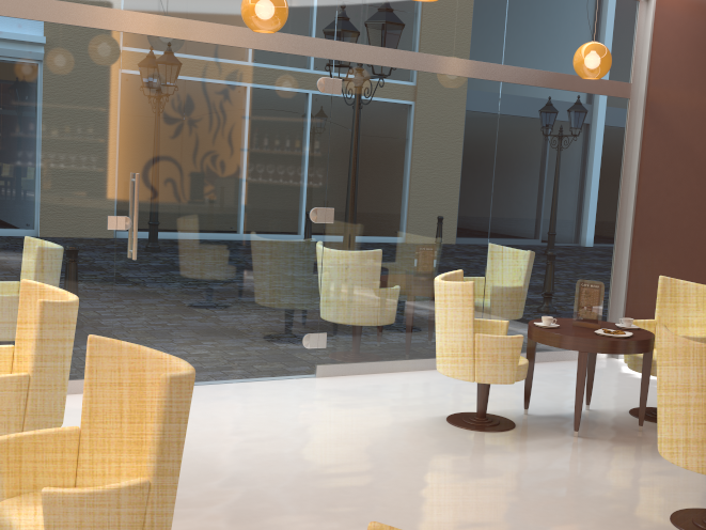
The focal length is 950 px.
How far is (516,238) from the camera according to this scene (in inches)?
332

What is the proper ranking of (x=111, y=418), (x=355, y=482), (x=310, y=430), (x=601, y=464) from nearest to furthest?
(x=111, y=418) → (x=355, y=482) → (x=601, y=464) → (x=310, y=430)

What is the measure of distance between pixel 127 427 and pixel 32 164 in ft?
11.0

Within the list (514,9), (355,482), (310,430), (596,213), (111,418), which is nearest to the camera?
(111,418)

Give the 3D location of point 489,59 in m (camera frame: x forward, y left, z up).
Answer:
(8.05, -1.16, 1.75)

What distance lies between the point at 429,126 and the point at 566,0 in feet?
5.98

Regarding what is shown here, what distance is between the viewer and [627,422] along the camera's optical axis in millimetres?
6750

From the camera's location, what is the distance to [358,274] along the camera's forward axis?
25.2 ft

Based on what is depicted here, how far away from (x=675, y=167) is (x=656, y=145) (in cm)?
32

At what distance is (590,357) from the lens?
6998 mm

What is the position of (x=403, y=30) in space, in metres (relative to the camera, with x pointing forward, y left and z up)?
(7.60, -0.40, 1.87)

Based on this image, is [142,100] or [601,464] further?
[142,100]

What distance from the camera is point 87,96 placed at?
6.44 meters

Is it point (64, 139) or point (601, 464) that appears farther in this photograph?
point (64, 139)

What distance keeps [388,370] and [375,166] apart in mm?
1705

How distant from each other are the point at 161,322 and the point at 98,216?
889 mm

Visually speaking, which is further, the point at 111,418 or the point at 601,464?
the point at 601,464

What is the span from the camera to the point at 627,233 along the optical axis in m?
9.06

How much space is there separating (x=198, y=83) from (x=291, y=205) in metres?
1.15

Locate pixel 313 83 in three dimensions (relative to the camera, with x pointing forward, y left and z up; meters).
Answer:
(7.26, 0.30, 1.38)

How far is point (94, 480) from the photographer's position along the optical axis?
3.53 metres

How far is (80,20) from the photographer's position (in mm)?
6357

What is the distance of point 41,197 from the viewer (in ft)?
20.9
